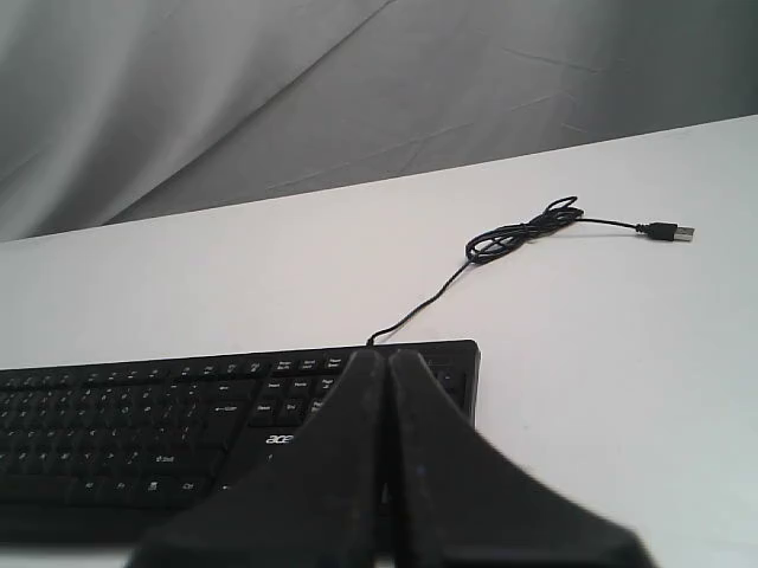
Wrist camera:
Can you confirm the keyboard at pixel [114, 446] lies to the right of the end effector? No.
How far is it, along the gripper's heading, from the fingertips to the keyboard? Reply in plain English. The forward offset of the keyboard from the gripper's fingertips along the tool axis is 22.2 centimetres.
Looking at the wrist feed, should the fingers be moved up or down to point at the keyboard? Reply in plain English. To point right at the keyboard, the image-frame shift for the gripper is down.
